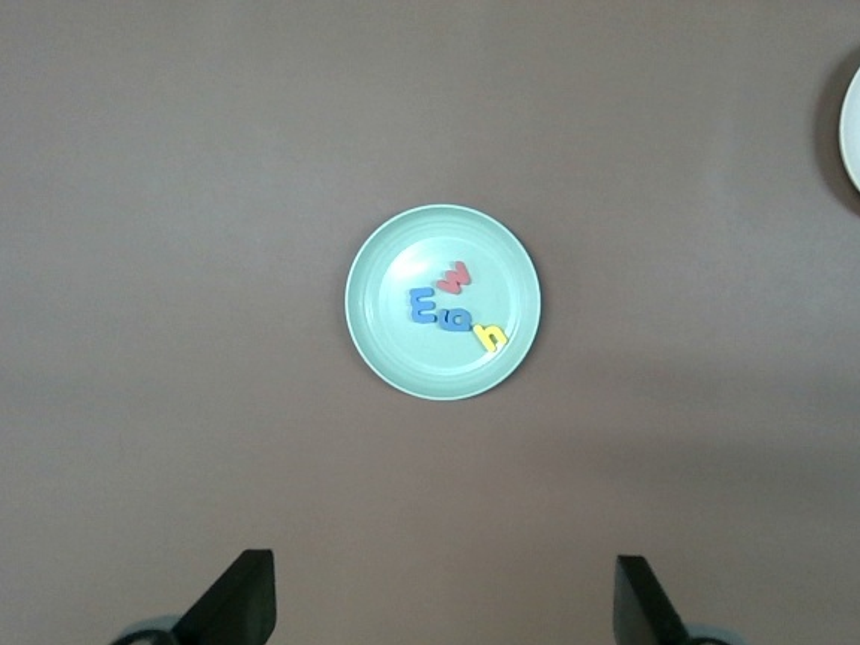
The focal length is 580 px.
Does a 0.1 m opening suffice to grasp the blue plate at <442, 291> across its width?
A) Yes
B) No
B)
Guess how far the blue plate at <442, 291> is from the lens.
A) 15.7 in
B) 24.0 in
B)
